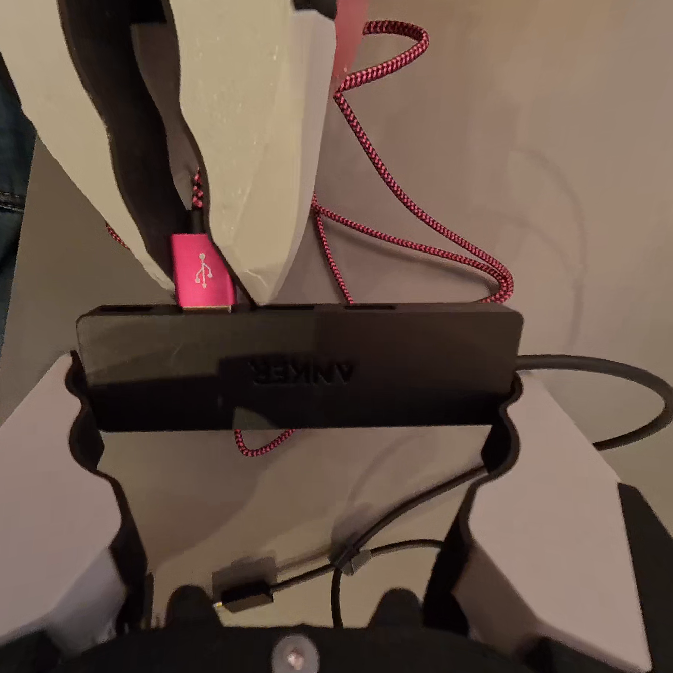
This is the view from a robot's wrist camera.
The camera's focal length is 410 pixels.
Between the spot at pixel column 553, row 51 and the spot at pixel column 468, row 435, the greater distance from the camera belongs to the spot at pixel column 553, row 51.
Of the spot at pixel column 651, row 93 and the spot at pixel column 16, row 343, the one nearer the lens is the spot at pixel column 16, row 343.
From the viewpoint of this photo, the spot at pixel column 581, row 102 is 10.2 inches away.
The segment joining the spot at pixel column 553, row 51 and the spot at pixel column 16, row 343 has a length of 13.9 inches.
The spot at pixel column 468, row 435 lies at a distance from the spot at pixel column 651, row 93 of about 8.4 inches.
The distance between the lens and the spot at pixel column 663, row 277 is 9.7 inches.
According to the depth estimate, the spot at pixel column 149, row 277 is 9.3 inches from the camera.
